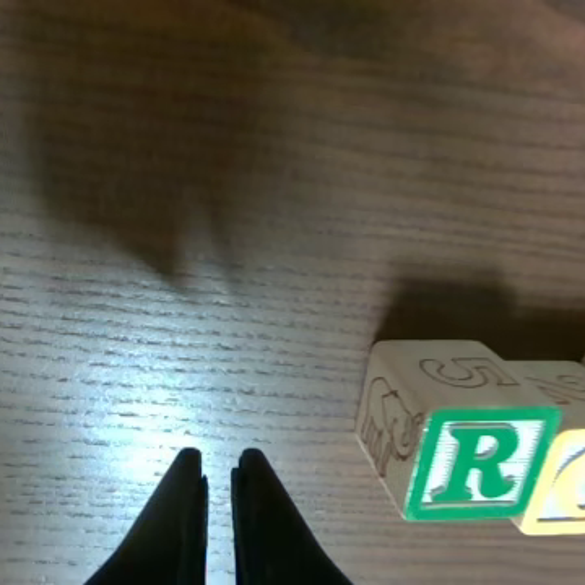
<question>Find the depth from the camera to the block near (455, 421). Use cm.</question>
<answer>10.7</answer>
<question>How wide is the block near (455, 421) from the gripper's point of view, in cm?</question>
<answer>4.4</answer>
